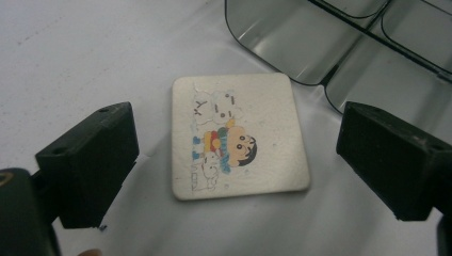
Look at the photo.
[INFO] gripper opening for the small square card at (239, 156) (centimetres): 6
